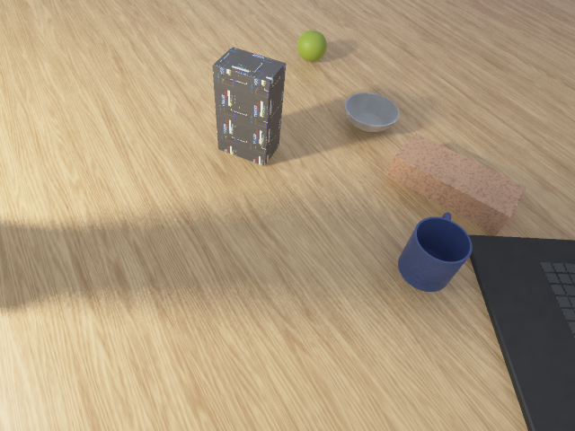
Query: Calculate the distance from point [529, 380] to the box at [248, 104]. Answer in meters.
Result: About 0.531m
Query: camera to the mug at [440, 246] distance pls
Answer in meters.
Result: About 0.595m
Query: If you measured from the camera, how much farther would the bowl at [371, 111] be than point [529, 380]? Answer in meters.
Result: About 0.331m
